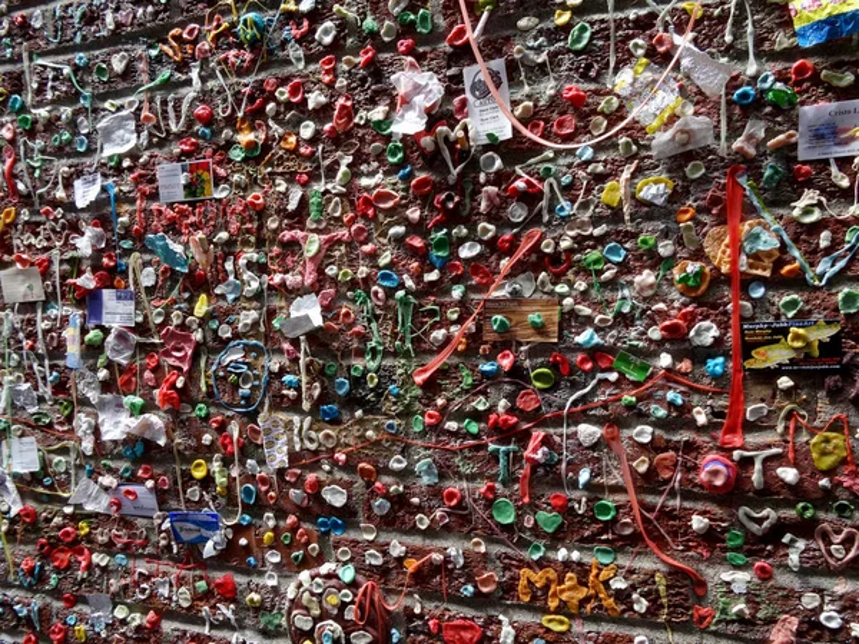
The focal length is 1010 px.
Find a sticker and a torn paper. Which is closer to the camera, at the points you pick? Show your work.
Sticker: pixel (792, 345), depth: about 86.3 cm
Torn paper: pixel (415, 100), depth: about 97.7 cm
Depths: 86.3 < 97.7
Answer: sticker
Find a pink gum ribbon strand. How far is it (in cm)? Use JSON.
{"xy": [637, 511], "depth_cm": 91.8}
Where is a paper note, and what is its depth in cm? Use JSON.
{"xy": [487, 103], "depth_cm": 95.8}
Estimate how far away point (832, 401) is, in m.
0.86
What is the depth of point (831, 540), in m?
0.86
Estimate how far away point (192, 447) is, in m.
1.11
